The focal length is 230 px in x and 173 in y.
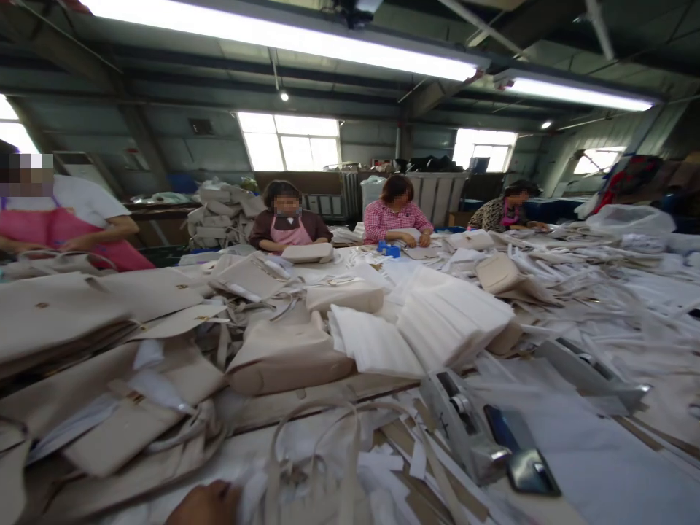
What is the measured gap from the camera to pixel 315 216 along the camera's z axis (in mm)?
1608

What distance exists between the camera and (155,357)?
0.51m

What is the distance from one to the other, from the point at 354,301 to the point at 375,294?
3.48 inches

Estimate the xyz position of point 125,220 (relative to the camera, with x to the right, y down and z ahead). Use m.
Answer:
(-1.219, -0.302, 1.395)

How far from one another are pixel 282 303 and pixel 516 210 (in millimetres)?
2242

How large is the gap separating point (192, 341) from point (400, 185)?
1417 millimetres

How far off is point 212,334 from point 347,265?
0.77 meters

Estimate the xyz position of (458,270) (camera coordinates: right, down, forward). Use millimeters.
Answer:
(510, 49, 1005)

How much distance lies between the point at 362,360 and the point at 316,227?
1.34 metres

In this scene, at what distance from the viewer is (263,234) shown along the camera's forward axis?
155.0 centimetres

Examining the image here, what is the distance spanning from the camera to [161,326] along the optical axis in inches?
22.91

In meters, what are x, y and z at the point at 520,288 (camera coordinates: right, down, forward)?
(0.597, 0.120, 0.727)

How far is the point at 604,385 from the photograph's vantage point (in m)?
0.47

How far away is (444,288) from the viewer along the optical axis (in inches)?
26.33

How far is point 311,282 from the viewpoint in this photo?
1106mm

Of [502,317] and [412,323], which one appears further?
[412,323]

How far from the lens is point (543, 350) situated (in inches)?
23.67

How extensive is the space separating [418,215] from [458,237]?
19.59 inches

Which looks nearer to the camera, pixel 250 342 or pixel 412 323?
pixel 250 342

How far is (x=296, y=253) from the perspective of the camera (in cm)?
128.7

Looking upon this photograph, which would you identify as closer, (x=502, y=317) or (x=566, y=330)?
(x=502, y=317)
